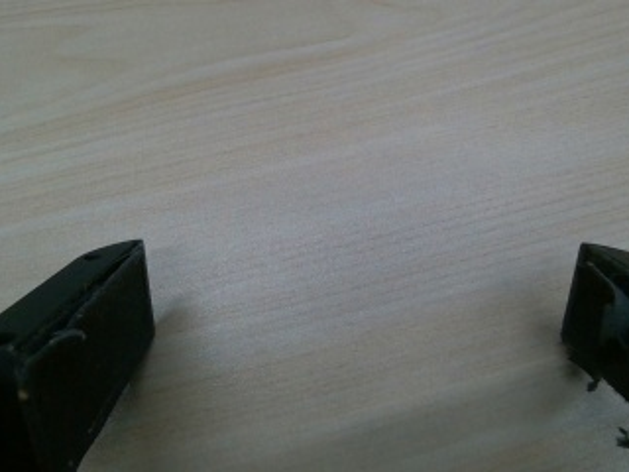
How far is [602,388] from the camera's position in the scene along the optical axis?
9.4 centimetres

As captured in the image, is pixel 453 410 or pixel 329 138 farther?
pixel 329 138

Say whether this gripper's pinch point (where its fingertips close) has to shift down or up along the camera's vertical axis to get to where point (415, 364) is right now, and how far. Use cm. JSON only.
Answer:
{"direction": "down", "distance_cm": 2.2}

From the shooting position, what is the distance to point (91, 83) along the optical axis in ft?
0.435

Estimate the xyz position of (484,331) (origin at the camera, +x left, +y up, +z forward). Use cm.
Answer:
(-4.0, -2.2, 10.0)

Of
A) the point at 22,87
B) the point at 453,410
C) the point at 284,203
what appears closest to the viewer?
the point at 453,410

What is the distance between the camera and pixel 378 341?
99 millimetres

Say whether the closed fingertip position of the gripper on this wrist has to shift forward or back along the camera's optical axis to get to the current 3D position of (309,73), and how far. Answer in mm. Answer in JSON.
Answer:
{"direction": "forward", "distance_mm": 19}

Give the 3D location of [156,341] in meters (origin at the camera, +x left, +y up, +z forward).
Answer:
(0.037, -0.025, 0.100)

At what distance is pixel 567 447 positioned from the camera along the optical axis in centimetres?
8.7

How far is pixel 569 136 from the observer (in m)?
0.121

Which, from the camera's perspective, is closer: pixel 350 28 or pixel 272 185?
pixel 272 185

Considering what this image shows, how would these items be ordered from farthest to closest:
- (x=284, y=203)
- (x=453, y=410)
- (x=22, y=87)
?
1. (x=22, y=87)
2. (x=284, y=203)
3. (x=453, y=410)

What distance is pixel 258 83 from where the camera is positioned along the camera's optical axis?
13.1 cm

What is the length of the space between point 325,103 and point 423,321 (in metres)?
0.069

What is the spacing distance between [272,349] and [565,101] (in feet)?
0.367

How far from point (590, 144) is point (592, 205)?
20mm

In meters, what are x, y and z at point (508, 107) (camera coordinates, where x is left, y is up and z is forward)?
(-0.058, 0.038, 0.126)

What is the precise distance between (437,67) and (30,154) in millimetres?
124

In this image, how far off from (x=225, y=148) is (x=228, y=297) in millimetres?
44

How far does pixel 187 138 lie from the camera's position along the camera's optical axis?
12.2cm

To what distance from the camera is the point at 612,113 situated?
12.5 centimetres

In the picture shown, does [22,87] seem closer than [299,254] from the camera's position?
No

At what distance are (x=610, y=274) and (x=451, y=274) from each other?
3.6cm

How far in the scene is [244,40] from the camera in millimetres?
140

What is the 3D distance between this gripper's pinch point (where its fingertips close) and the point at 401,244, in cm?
1.4

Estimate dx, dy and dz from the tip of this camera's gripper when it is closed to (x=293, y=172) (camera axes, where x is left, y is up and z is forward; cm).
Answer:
(1.6, 2.5, 0.3)
